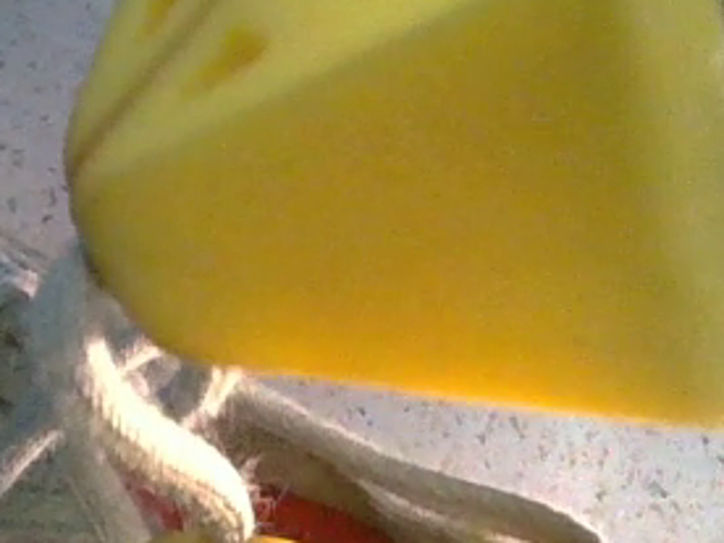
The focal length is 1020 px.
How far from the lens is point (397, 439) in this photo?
0.248 m

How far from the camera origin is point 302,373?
0.213 ft

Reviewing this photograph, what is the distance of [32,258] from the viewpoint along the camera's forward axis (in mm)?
168

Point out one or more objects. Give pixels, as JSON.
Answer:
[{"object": "laces", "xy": [142, 434]}]

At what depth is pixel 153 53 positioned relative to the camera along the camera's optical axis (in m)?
0.064

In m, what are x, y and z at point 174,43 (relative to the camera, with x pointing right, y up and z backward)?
(-0.012, 0.014, -0.063)

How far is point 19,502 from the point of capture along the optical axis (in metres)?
0.129

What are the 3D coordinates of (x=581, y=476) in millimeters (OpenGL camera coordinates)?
(55, -52, -273)

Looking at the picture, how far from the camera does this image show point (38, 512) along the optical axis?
0.129 m

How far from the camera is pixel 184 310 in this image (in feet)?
0.207

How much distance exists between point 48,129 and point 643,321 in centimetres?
20.2

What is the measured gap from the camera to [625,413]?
62 mm

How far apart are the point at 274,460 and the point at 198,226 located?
3.95 inches
